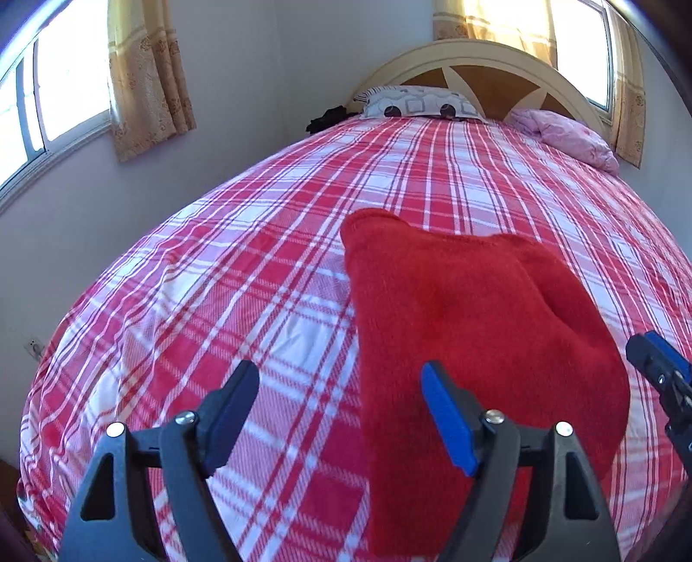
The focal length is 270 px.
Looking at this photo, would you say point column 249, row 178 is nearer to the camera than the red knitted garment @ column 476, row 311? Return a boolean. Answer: false
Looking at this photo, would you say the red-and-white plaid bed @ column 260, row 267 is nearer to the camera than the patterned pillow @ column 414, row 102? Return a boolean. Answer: true
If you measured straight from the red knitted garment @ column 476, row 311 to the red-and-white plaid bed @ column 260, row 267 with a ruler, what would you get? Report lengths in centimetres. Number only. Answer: 22
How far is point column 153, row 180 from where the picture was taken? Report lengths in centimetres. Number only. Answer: 90
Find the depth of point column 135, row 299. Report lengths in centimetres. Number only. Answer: 25
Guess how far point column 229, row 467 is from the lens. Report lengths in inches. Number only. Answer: 5
